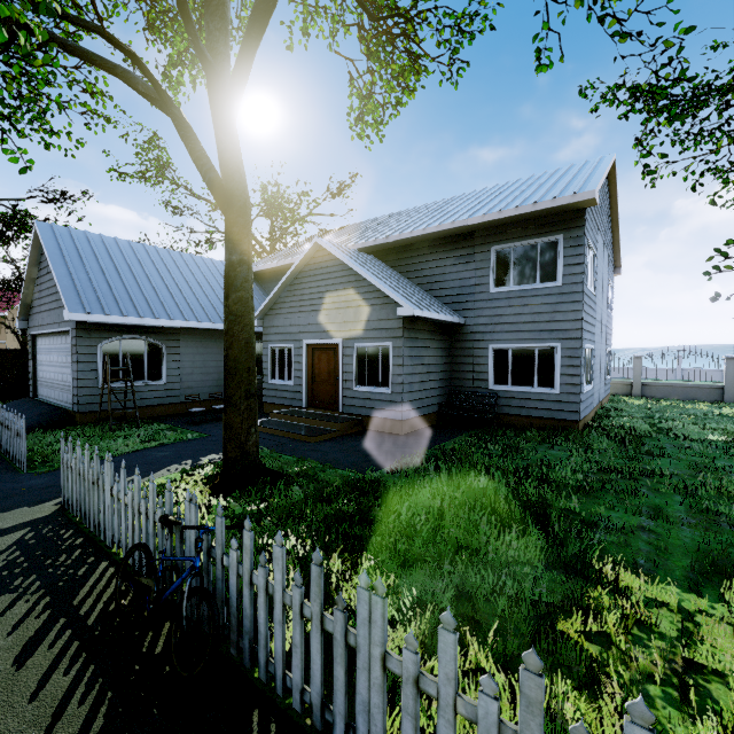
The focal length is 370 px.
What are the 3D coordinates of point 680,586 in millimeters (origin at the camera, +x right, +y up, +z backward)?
(3068, -2148, -3590)

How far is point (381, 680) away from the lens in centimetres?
201

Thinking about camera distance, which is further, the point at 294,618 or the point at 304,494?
the point at 304,494

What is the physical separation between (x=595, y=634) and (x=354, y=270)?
919 cm

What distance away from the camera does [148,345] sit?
40.9ft

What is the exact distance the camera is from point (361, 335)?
35.1 feet

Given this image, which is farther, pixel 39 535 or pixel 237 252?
pixel 237 252

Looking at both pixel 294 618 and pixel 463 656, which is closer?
pixel 294 618

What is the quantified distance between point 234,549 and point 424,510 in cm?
309

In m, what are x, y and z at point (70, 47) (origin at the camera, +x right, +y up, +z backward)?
(-4.68, 5.04, -5.79)

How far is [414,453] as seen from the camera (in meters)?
8.25

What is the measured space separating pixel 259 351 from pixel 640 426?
1388 cm

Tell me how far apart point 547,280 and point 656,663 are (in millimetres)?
9506

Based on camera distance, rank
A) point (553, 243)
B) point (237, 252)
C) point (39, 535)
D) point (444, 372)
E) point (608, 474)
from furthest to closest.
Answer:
point (444, 372) > point (553, 243) > point (608, 474) > point (237, 252) > point (39, 535)

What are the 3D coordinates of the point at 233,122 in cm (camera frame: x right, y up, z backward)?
(-223, 409, -613)

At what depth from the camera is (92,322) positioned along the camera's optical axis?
11.2 metres

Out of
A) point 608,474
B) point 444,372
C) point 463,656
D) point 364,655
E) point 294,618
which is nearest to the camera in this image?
point 364,655

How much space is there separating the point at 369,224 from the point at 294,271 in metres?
7.32

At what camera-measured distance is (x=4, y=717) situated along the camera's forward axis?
7.82ft

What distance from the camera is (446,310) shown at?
11320 mm

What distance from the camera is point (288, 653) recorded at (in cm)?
290

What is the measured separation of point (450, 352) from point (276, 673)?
10.5 m

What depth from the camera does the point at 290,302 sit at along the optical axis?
12562 millimetres
